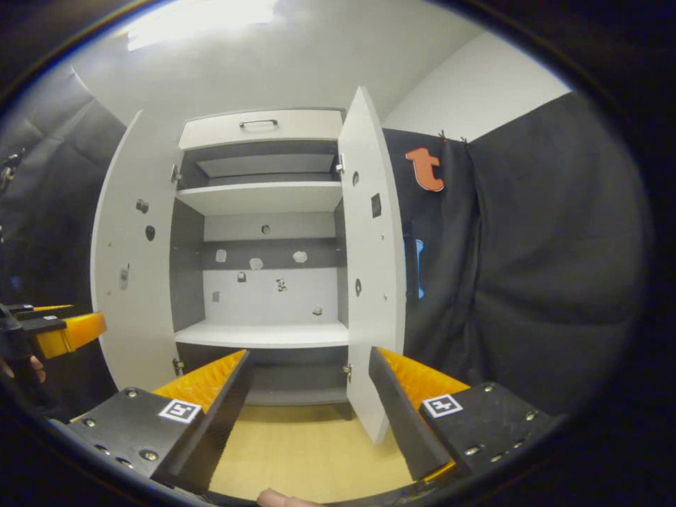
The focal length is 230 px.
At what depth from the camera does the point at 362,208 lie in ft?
1.421

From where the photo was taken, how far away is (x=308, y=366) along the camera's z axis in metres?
0.807

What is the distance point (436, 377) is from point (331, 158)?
2.495 ft

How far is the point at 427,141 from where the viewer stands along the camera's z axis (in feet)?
3.523

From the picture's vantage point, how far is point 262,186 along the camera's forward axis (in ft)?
1.800

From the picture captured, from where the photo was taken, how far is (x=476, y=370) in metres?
0.913

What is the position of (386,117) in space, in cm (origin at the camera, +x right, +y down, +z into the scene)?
(61.7, -177.2, 212.8)

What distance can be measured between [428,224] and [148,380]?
122.2 centimetres

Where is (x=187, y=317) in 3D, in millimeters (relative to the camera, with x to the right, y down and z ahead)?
(-479, 238, 582)

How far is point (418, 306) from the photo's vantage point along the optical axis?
984 mm

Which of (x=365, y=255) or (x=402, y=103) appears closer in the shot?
(x=365, y=255)

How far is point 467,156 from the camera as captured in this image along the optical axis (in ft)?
3.484

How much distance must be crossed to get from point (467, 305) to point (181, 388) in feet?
4.010

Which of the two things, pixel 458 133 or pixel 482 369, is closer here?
pixel 482 369

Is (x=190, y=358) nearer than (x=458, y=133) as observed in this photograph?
Yes

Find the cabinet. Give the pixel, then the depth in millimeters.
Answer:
(261,131), 537 millimeters

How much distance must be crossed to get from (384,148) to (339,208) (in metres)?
0.443

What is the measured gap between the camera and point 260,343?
1.672ft
